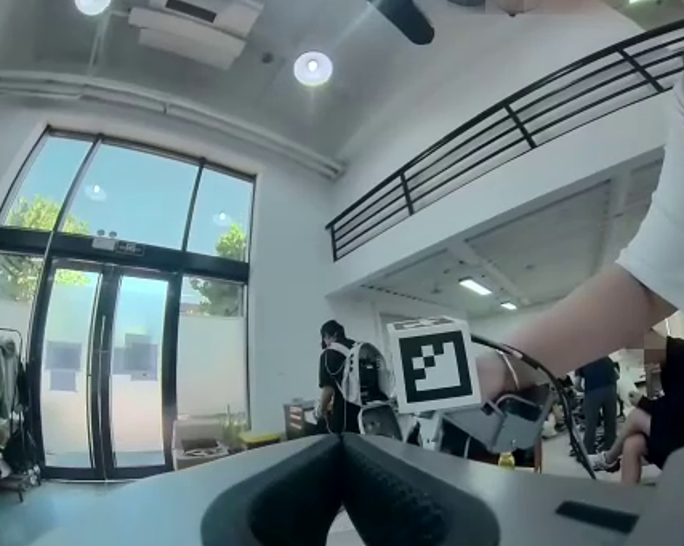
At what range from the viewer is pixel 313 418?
7.607 feet

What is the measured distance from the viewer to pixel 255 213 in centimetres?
441.9

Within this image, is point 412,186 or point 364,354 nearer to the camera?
point 364,354

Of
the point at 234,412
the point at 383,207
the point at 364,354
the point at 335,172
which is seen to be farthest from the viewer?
the point at 335,172

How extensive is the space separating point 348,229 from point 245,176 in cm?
240.4

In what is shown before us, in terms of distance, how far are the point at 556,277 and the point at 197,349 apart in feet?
25.864

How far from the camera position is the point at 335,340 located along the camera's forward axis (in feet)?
6.966

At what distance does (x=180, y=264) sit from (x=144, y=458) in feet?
9.102

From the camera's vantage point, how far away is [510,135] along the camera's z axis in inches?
108.23

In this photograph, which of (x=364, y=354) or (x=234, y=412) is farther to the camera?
(x=234, y=412)

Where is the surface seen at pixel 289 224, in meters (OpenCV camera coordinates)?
(-1.038, -0.966, 4.794)

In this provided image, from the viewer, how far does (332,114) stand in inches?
196.18

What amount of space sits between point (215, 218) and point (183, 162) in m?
1.382

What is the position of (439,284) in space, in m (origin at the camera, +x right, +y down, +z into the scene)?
(2.234, 0.214, 5.340)

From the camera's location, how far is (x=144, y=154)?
11.860 feet

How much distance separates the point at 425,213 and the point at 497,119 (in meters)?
1.733

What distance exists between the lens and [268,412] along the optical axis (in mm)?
3173

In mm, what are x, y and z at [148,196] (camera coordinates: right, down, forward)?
(-3178, -1399, 3423)

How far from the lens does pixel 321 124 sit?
5.191 m

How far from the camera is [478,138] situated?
123.43 inches

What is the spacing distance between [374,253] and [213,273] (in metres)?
2.618

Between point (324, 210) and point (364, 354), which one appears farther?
point (324, 210)

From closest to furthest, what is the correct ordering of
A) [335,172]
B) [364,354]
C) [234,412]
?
[364,354], [234,412], [335,172]
